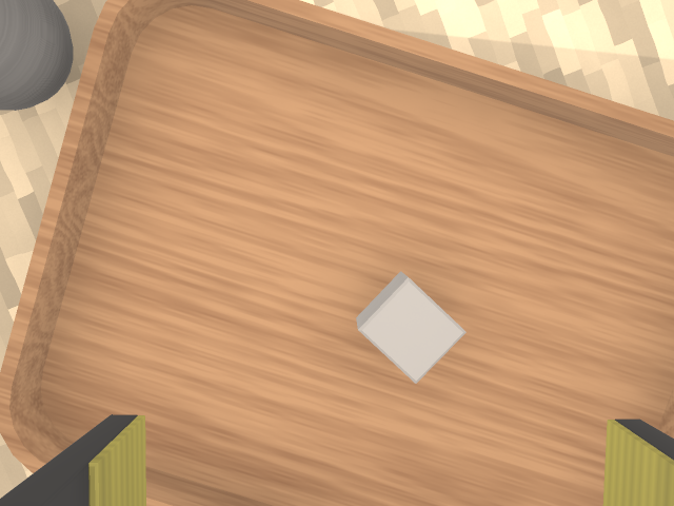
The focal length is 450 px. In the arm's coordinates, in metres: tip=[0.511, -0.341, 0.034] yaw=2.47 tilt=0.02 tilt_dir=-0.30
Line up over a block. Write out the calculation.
Block: pixel (409, 327)
Spot straight below the gripper: (357, 333)
Error right in the picture ≈ 0.020 m
Error up in the picture ≈ 0.010 m
Picture right, in the arm's axes = (cos(yaw), sin(yaw)) = (cos(2.47), sin(2.47)) = (-0.783, 0.622)
Picture up, in the arm's axes = (-sin(yaw), cos(yaw)) = (-0.622, -0.783)
Move = error right · picture right + error up · picture up = 0.020 · (-0.783, 0.622) + 0.010 · (-0.622, -0.783) = (-0.022, 0.005) m
New position = tip + move = (0.511, -0.341) + (-0.022, 0.005) = (0.489, -0.336) m
Length of the move = √((-0.022)² + 0.005²) = 0.023 m
Already lined up (within 0.02 m)? 0.023 ≥ 0.02, so no
